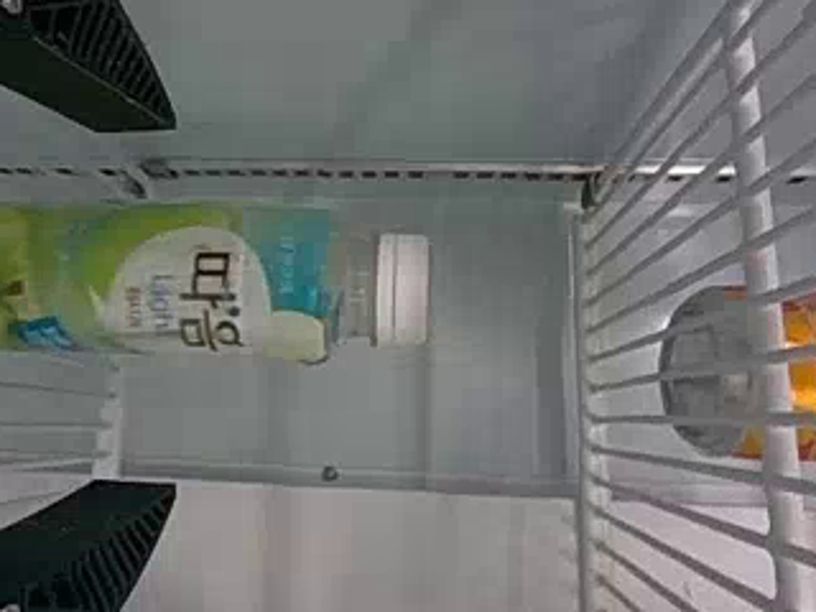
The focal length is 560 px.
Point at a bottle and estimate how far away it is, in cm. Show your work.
Pixel: (205, 276)
Opposite edges: (172, 352), (179, 204)
Apparent size = sqrt((179 - 172)^2 + (352 - 204)^2) = 148 px
Physical size: about 5.0 cm
Depth = focal length * physical size / apparent size = 560 * 5.0 / 148 = 18.9 cm
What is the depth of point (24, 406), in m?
0.34
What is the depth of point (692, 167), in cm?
31.3
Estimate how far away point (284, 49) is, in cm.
23.7
